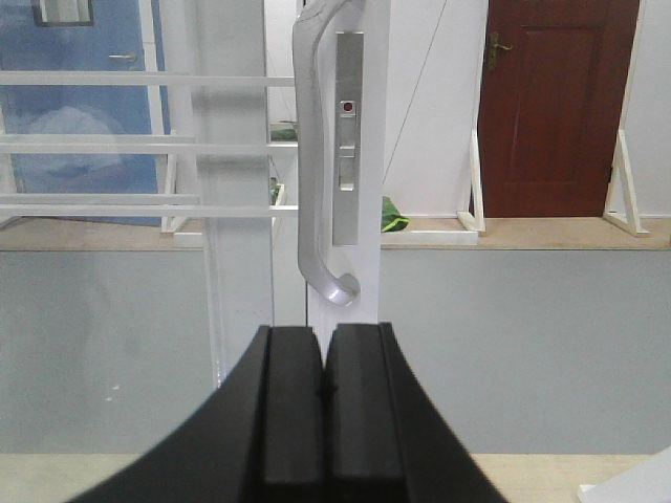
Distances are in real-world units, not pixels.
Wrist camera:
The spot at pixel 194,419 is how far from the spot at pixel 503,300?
2297 mm.
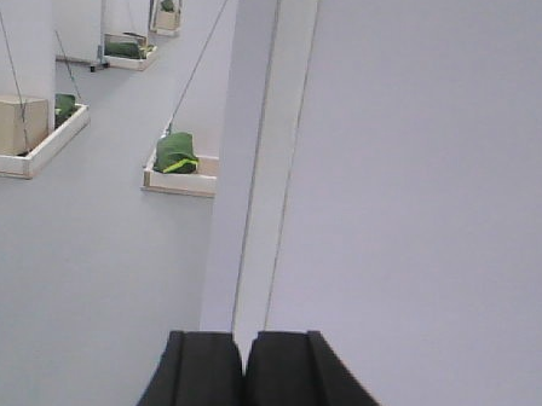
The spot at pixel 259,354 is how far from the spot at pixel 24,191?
2779 mm.
